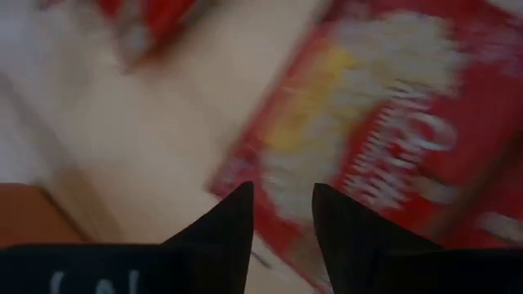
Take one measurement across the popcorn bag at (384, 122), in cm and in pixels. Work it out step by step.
Real span: about 10.8 cm
Edge pixels: (298, 52), (465, 188)
Span in the image = sqrt((465 - 298)^2 + (188 - 52)^2) = 215 px
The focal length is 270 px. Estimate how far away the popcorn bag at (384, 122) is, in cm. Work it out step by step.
Distance from the camera = focal length * real span / span in the image = 270 * 10.8 / 215 = 13.6 cm
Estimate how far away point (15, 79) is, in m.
0.233
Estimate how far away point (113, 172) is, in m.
0.205
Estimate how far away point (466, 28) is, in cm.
12.2
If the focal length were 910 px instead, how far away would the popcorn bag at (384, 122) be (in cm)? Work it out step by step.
Distance from the camera = focal length * real span / span in the image = 910 * 10.8 / 215 = 45.7 cm
